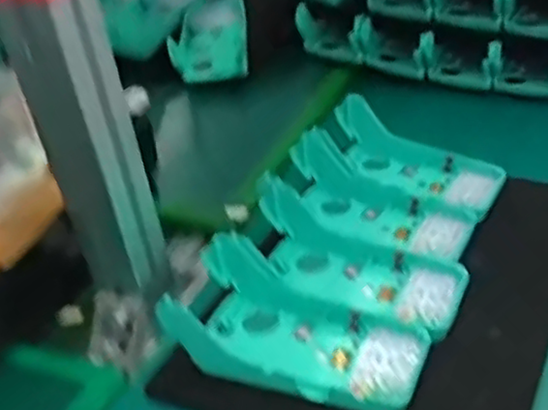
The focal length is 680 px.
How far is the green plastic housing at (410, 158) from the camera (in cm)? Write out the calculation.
Opposite edges: (334, 118), (495, 202)
True size ≈ 17.2 cm
Size in pixels = √((495 - 334)² + (202 - 118)²) = 182 px
Depth = focal length · true size / size in pixels = 680 · 17.2 / 182 = 64.3 cm
